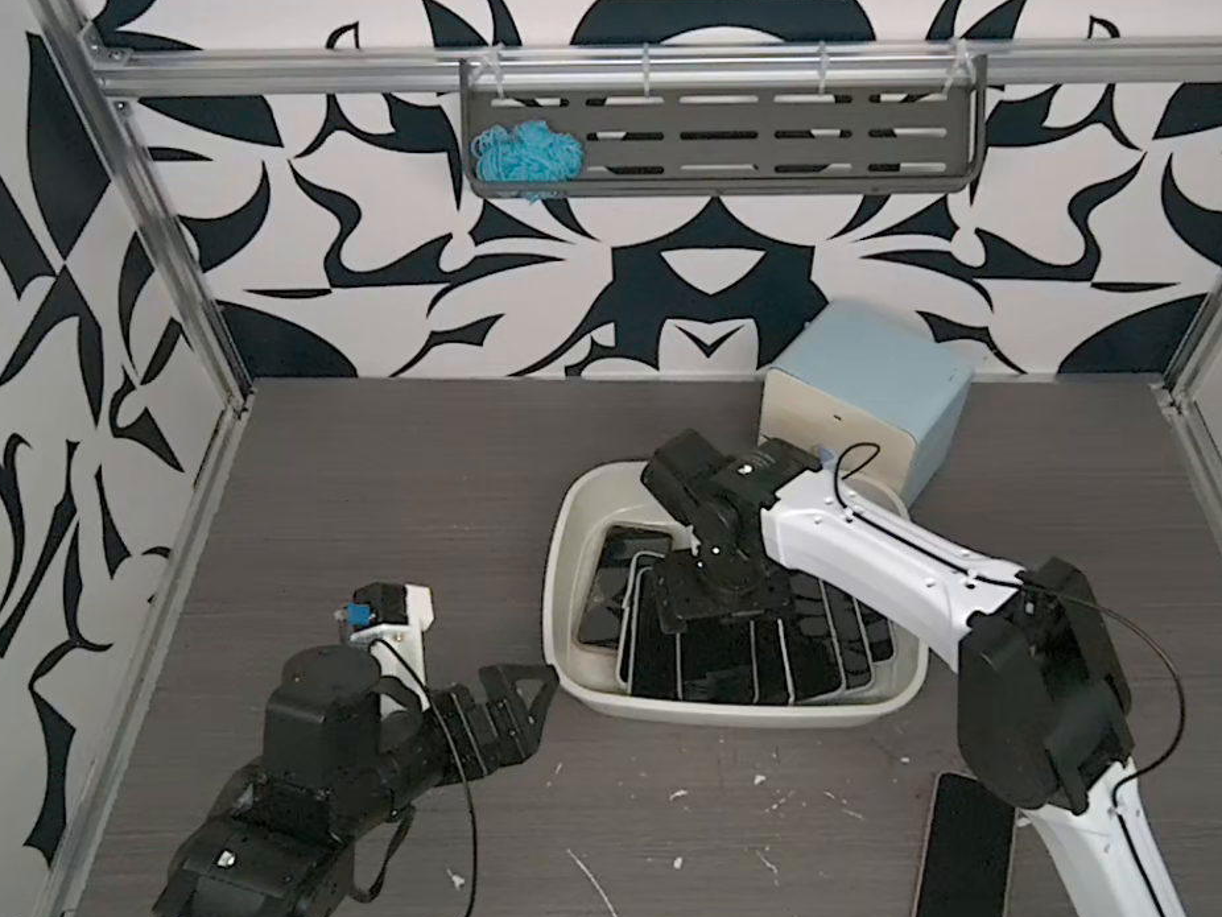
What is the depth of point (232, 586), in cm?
103.9
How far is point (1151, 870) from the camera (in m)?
0.626
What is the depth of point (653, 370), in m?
1.255
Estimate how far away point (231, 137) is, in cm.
100.3
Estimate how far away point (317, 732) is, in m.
0.554
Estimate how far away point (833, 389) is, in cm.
101.0
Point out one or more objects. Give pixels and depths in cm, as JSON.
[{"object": "blue crumpled cloth", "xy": [531, 158], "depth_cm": 92.2}]
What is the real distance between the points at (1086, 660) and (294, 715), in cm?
45.7
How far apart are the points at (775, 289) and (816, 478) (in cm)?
50.8
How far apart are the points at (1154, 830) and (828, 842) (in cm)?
31.2
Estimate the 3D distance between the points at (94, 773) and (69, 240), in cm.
51.2
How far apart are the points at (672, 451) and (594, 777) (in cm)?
32.4
